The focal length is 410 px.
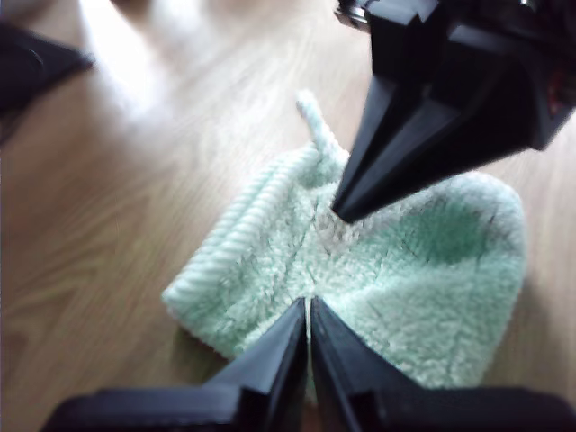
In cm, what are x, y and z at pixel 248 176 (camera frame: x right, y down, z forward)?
(-3.0, -3.0, 27.2)

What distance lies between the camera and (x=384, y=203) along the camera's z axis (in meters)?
0.167

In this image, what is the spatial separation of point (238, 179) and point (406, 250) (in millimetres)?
122

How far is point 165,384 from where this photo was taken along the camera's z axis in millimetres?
183

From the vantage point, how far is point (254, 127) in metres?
0.308

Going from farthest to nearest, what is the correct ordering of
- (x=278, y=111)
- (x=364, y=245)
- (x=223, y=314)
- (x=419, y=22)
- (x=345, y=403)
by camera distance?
(x=278, y=111), (x=364, y=245), (x=223, y=314), (x=419, y=22), (x=345, y=403)

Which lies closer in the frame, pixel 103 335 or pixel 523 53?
pixel 523 53

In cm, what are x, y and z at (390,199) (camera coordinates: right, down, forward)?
(3.9, -0.9, 16.6)

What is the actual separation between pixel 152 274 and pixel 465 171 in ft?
0.541

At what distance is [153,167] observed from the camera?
0.279 meters

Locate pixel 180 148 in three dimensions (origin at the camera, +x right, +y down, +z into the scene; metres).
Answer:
(-0.082, -0.052, 0.293)

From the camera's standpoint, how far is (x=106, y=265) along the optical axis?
22.7 centimetres

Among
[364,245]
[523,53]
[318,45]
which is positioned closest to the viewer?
[523,53]

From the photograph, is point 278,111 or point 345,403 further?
point 278,111

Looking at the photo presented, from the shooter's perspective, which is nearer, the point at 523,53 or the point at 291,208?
the point at 523,53

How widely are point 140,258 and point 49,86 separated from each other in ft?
0.706

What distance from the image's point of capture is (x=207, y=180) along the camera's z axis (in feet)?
0.887

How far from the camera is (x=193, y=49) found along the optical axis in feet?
1.276

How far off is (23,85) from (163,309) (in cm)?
25.5

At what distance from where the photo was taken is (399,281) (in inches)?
7.44

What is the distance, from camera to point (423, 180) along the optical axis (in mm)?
165

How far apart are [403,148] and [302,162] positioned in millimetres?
94

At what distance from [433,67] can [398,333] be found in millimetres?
108
